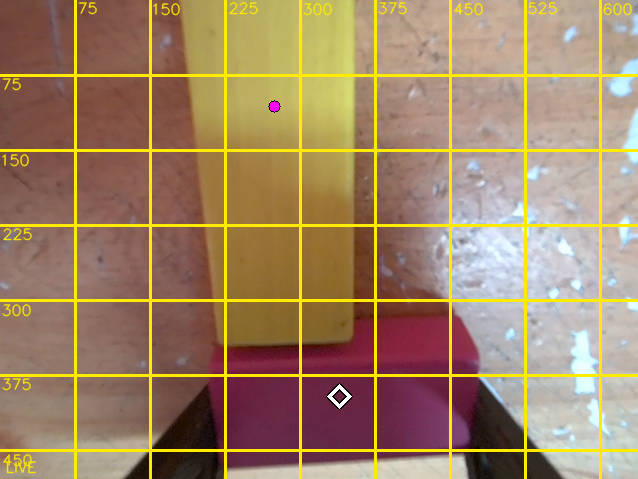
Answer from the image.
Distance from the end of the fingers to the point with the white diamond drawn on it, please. Around 0.8 inches
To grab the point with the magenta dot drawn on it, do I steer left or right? Left
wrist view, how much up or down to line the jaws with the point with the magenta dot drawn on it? 2.9 inches up
